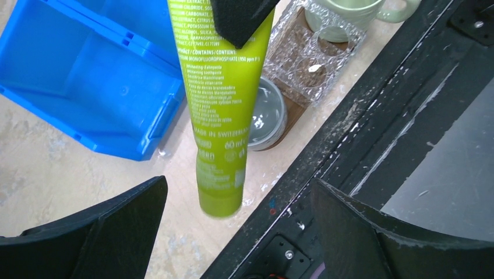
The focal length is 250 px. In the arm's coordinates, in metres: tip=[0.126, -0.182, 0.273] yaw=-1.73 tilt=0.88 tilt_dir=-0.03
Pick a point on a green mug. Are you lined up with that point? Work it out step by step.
Green mug: pixel (359, 11)
Going straight down, the gripper lands at: (237, 182)
Offset right in the picture: about 0.111 m
Offset up in the picture: about 0.179 m
Picture right, in the arm's axes = (cos(yaw), sin(yaw)) = (cos(-1.73), sin(-1.73)) = (-0.159, -0.987)
Picture up, in the arm's axes = (-sin(yaw), cos(yaw)) = (0.987, -0.159)
Move = offset right * picture right + offset up * picture up = 0.111 * (-0.159, -0.987) + 0.179 * (0.987, -0.159) = (0.159, -0.138) m
New position = tip + move = (0.126, -0.182) + (0.159, -0.138) = (0.285, -0.320) m
Distance to move = sqrt(0.159^2 + (-0.138)^2) = 0.211 m
Lined up (within 0.02 m)? 0.211 >= 0.02, so no
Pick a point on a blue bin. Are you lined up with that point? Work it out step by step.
Blue bin: pixel (91, 81)
Going straight down, the gripper lands at: (237, 182)
Offset right in the picture: about -0.322 m
Offset up in the picture: about 0.139 m
Picture right, in the arm's axes = (cos(yaw), sin(yaw)) = (cos(-1.73), sin(-1.73)) = (-0.159, -0.987)
Picture up, in the arm's axes = (-sin(yaw), cos(yaw)) = (0.987, -0.159)
Move = offset right * picture right + offset up * picture up = -0.322 * (-0.159, -0.987) + 0.139 * (0.987, -0.159) = (0.188, 0.296) m
New position = tip + move = (0.126, -0.182) + (0.188, 0.296) = (0.314, 0.114) m
Distance to move = sqrt(0.188^2 + 0.296^2) = 0.351 m
Lined up (within 0.02 m)? 0.351 >= 0.02, so no
